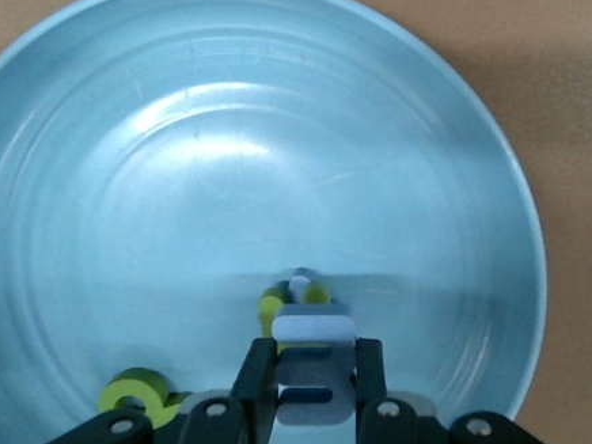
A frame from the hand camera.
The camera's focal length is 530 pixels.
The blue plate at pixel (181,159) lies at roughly 7.3 in from the camera.
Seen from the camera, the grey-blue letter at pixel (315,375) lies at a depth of 5.9 in.
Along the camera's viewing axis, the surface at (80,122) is 7.1 in out.
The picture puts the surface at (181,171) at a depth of 7.3 in.
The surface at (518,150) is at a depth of 6.8 in.
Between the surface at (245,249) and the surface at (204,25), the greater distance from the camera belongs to the surface at (245,249).
